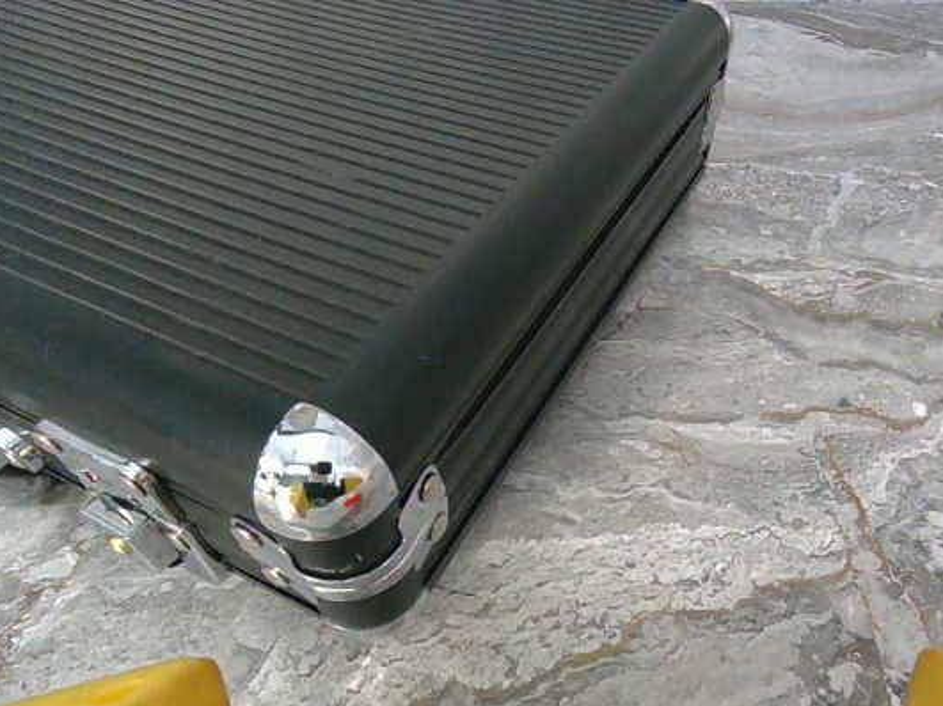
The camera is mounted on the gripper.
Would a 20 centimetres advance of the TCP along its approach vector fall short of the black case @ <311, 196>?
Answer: No.
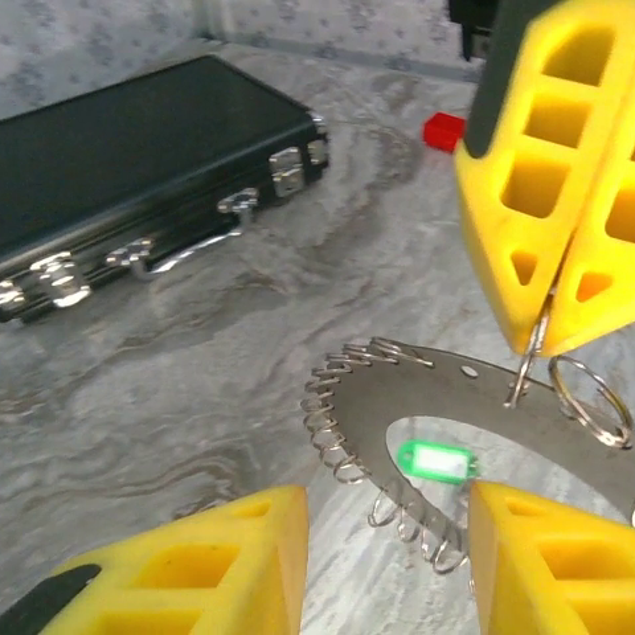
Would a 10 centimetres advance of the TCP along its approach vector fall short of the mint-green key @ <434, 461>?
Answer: Yes.
